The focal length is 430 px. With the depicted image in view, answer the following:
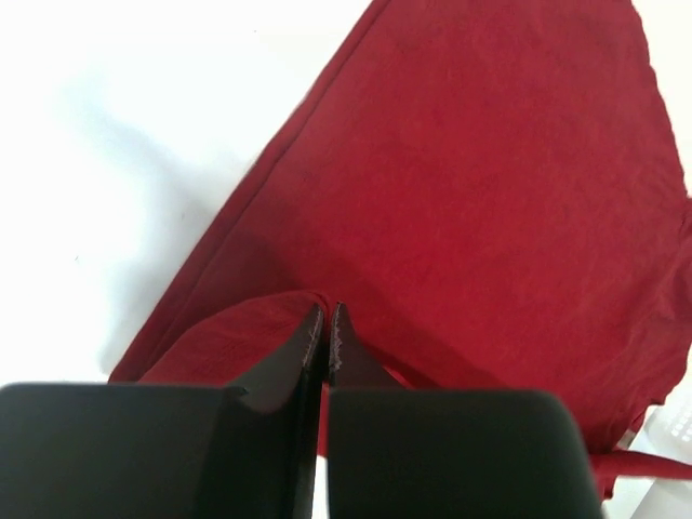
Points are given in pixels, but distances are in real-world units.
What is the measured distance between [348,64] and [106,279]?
0.14 meters

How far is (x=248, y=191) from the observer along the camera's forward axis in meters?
0.19

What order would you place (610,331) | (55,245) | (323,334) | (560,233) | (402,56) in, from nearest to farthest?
(323,334) < (55,245) < (402,56) < (560,233) < (610,331)

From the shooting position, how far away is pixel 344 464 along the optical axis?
0.03 metres

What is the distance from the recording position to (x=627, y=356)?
0.47 m

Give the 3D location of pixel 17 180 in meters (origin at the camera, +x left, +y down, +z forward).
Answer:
(0.116, -0.030, 0.149)

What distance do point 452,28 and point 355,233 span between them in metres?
0.12

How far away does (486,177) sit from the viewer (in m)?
0.27

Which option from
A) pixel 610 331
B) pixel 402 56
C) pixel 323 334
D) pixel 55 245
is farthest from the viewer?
pixel 610 331

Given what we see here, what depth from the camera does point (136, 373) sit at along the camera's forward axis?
19.3 centimetres

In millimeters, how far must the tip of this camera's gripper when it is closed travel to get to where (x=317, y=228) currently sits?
78

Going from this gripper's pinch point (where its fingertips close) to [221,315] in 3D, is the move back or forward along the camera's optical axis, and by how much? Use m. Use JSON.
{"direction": "forward", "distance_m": 0.049}

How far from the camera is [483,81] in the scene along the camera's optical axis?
24.5 cm

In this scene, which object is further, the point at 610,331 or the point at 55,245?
the point at 610,331

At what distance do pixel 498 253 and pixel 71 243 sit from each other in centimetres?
25.8

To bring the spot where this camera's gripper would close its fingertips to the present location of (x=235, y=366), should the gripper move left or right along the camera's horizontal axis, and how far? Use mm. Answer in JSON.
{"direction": "left", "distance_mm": 42}

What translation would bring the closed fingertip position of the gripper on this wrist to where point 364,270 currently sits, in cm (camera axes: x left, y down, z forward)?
(-1.7, -1.2, 9.4)

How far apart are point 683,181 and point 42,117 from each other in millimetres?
523

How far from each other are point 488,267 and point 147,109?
23.5 cm

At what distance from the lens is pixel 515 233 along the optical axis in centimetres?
30.5

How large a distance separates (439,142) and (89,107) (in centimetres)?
17.2

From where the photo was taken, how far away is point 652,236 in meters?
0.42

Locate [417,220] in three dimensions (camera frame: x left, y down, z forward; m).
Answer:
(-0.043, -0.026, 0.252)

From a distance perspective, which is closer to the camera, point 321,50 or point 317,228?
point 321,50

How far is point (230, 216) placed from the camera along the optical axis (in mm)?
194

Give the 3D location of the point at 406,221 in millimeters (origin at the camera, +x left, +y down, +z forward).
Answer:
(-35, -25, 248)

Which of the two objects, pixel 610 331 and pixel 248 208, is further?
pixel 610 331
